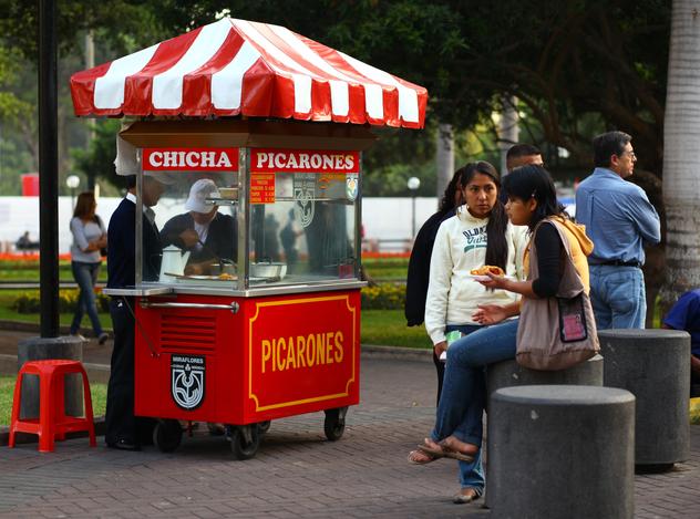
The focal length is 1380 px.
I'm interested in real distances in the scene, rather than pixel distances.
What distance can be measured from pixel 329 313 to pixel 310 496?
199cm

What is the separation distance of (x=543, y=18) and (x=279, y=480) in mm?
8839

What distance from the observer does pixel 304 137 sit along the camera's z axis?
9.38m

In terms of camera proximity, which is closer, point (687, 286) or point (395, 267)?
point (687, 286)

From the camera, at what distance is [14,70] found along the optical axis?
38.2 metres

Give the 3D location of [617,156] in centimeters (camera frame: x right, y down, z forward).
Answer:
(183, -71, 948)

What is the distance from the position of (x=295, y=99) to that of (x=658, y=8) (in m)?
8.52

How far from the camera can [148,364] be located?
9227 millimetres

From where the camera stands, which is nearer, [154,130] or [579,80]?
[154,130]

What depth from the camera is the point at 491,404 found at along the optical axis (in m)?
6.51

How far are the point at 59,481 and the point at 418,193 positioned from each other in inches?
2508

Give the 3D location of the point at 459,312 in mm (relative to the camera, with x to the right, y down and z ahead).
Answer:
(617, 301, 7828)

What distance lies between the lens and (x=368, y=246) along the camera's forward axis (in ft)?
175

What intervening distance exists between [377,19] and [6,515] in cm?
846

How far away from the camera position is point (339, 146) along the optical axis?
383 inches

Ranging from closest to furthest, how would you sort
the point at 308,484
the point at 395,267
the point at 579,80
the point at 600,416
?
1. the point at 600,416
2. the point at 308,484
3. the point at 579,80
4. the point at 395,267

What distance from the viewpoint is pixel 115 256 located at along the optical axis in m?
9.54

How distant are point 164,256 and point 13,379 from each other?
13.5 feet

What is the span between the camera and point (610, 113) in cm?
1716

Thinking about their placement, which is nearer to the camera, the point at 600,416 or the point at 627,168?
the point at 600,416

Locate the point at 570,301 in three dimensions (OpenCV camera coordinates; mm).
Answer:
(1093, 208, 6848)

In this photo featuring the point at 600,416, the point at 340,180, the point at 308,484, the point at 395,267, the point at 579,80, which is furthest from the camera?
the point at 395,267

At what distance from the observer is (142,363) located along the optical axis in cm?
926
